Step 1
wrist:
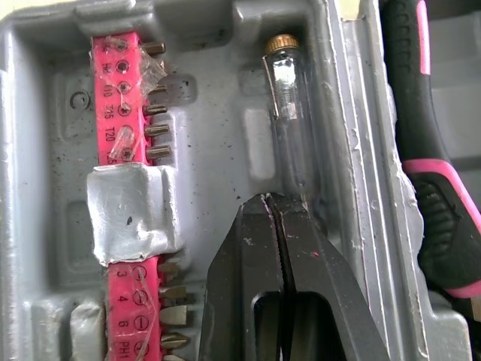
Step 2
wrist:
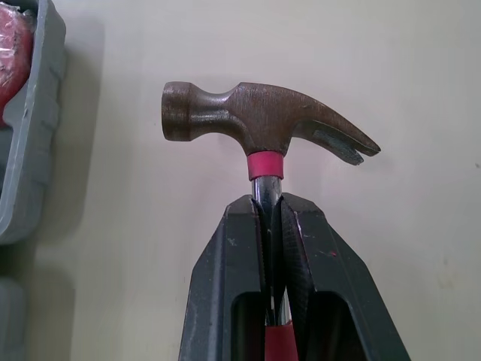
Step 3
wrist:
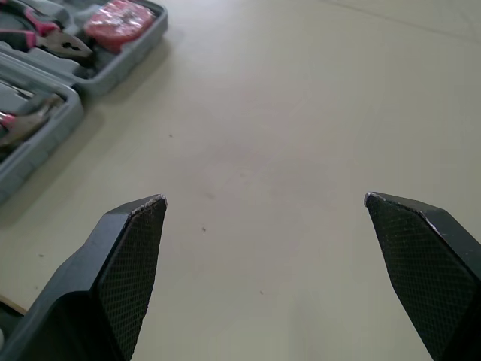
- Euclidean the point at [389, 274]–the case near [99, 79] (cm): 25.4
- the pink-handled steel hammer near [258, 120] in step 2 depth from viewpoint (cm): 9.9
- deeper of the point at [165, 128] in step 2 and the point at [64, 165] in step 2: point at [64, 165] in step 2
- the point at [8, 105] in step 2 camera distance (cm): 11.7
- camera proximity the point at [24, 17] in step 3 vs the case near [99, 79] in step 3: case near [99, 79] in step 3
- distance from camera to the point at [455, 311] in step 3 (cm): 6.1
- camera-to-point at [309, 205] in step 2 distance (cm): 8.7
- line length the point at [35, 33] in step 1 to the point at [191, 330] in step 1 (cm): 11.6
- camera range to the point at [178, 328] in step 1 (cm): 9.8
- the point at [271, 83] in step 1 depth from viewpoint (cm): 10.2
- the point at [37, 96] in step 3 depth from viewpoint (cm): 24.1
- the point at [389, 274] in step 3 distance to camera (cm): 9.0
